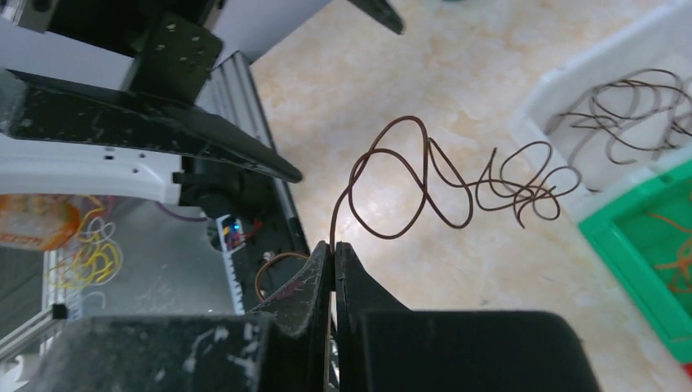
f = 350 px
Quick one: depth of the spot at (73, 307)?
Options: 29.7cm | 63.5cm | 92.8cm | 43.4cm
63.5cm
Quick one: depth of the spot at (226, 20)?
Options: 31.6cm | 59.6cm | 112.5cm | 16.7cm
59.6cm
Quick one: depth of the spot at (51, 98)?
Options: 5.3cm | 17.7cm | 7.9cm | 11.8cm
11.8cm
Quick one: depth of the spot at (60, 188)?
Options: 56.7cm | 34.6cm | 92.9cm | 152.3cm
34.6cm
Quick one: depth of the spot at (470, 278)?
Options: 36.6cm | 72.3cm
36.6cm
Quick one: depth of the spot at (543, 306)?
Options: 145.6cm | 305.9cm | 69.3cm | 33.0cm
33.0cm
